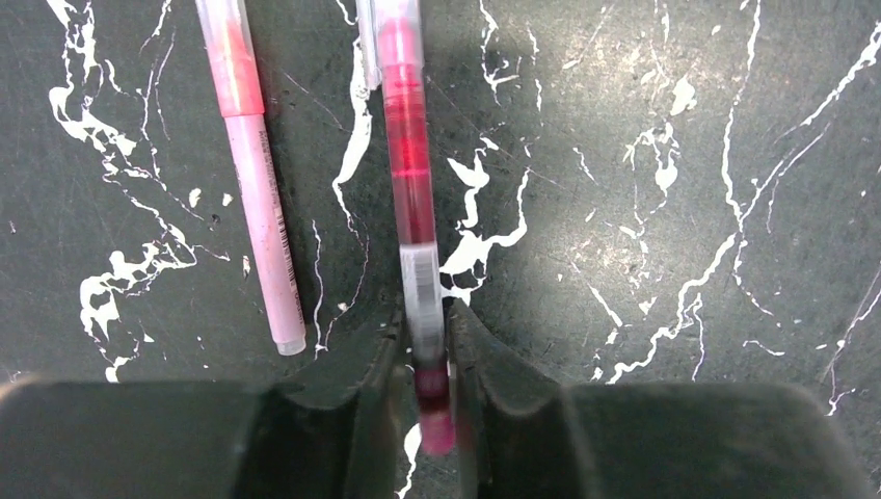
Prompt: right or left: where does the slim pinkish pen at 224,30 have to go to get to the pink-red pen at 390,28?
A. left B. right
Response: B

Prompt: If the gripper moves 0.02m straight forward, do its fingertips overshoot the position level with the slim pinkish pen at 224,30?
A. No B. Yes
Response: A

